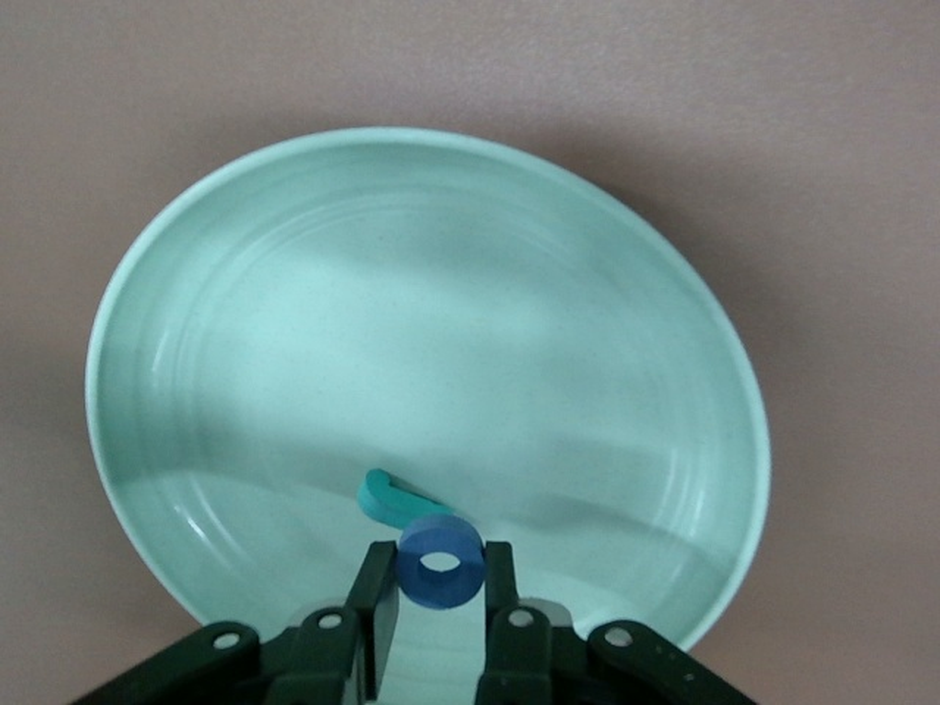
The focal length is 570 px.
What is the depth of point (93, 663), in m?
0.251
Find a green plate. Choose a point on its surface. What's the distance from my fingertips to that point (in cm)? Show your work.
Where the fingertips would meet: pixel (438, 574), depth ≈ 16.4 cm
Green plate: pixel (441, 294), depth ≈ 16.2 cm
Ahead = object depth − fingertip depth = 16.2 − 16.4 = -0.2 cm
Right of the fingertips ≈ 0.1 cm
Down from the fingertips ≈ -8.0 cm
Total distance = √(ahead² + right² + down²) = √((-0.2)² + 0.1² + (-8.0)²) = 8.0 cm
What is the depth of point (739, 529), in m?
0.157
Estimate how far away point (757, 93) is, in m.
0.139
